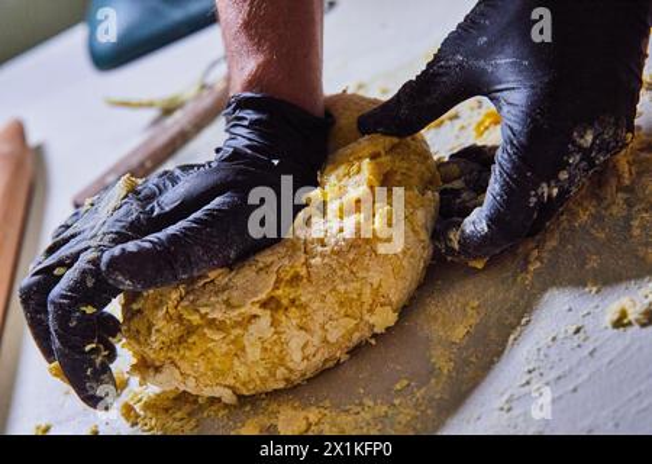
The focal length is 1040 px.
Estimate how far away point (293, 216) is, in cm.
56.1
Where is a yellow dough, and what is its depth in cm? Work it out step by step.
Position in the image: (297, 280)
Edge pixels: (161, 387), (433, 167)
Apparent size = √((433 − 161)² + (387 − 167)²) = 350 px
True size ≈ 18.5 cm
Depth = focal length × true size ÷ apparent size = 1040 × 18.5 ÷ 350 = 55.0 cm
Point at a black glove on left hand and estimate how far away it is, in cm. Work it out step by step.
Position in the image: (163, 237)
Edge pixels: (38, 341), (310, 115)
Apparent size = √((310 − 38)² + (341 − 115)²) = 354 px
True size ≈ 18.8 cm
Depth = focal length × true size ÷ apparent size = 1040 × 18.8 ÷ 354 = 55.2 cm
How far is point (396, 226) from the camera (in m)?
0.548
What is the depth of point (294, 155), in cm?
57.5
